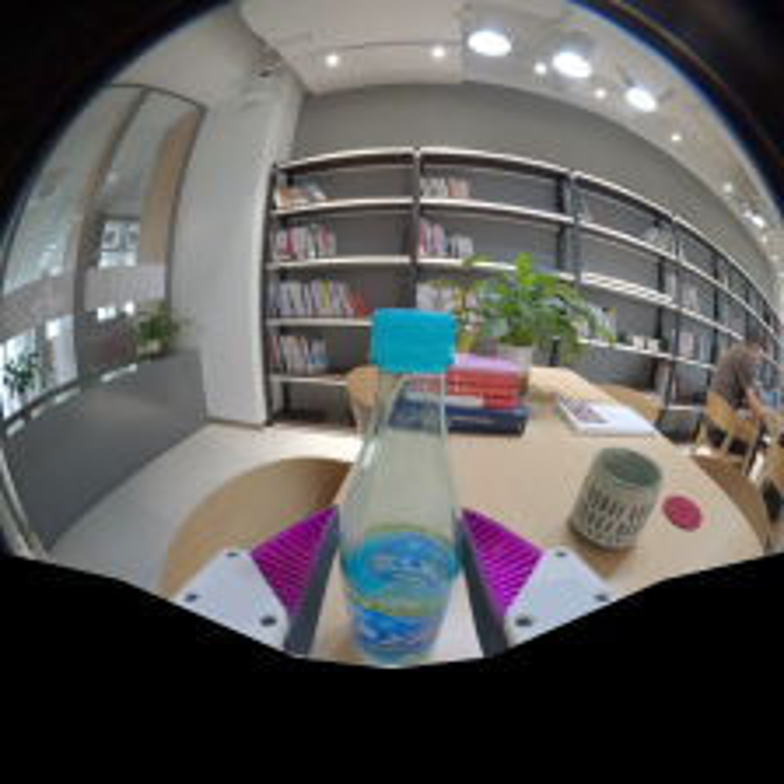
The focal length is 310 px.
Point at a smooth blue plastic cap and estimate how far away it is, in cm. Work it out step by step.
Location: (400, 341)
Edge pixels: (413, 309), (413, 372)
Size in pixels = 372 - 309 = 63 px
Real size: about 2.2 cm
Distance from the camera = focal length * real size / size in pixels = 310 * 2.2 / 63 = 10.8 cm
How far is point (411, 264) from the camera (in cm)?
178.0
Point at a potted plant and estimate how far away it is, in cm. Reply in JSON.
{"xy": [523, 309], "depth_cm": 62.4}
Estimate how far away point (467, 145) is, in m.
1.721
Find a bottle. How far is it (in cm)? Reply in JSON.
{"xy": [400, 512], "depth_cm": 11.4}
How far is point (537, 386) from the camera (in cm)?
85.5
